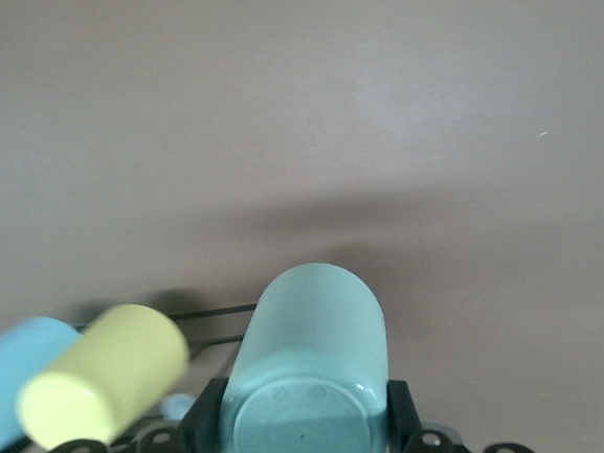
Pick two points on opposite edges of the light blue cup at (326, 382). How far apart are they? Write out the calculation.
True size ≈ 5.2 cm
Endpoints: (230, 381), (386, 384)
Apparent size = √((386 − 230)² + (384 − 381)²) = 156 px
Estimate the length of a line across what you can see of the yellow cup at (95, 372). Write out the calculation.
True size ≈ 6.2 cm
Endpoints: (71, 346), (137, 418)
Apparent size = √((137 − 71)² + (418 − 346)²) = 98 px
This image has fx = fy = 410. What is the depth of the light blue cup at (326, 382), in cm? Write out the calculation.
Depth = focal length × true size ÷ apparent size = 410 × 5.2 ÷ 156 = 13.7 cm
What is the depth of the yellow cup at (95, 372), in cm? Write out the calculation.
Depth = focal length × true size ÷ apparent size = 410 × 6.2 ÷ 98 = 25.9 cm
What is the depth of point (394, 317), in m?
0.372
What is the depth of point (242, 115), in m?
0.340
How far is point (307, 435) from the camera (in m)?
0.129
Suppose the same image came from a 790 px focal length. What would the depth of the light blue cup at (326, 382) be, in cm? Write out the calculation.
Depth = focal length × true size ÷ apparent size = 790 × 5.2 ÷ 156 = 26.3 cm
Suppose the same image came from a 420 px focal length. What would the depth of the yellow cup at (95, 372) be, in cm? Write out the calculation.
Depth = focal length × true size ÷ apparent size = 420 × 6.2 ÷ 98 = 26.6 cm
